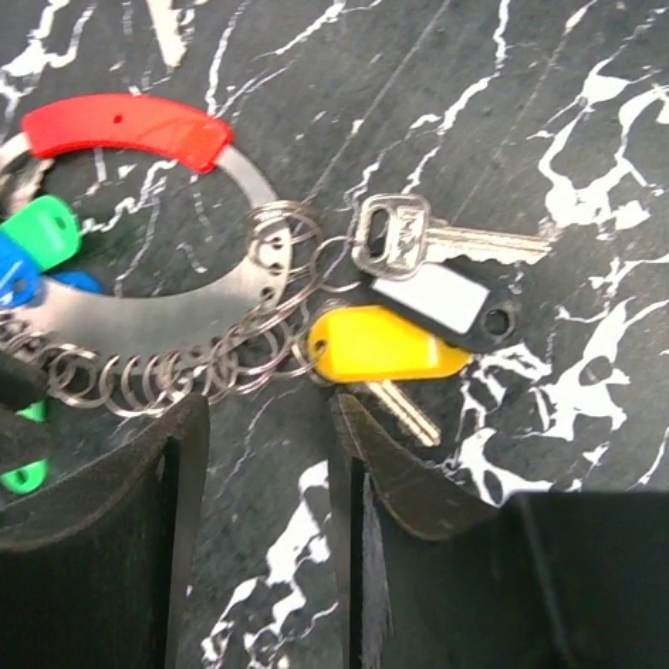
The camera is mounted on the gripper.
If the image is cropped to the columns between its left edge and the green key at (x=41, y=227)'s center, is the yellow key at (x=368, y=348)'s center inside the crop?
no

From the camera's view, does putting your hand on the left side of the green key at (x=41, y=227) and pushing move the green key at (x=41, y=227) toward the yellow key at (x=368, y=348)?
yes

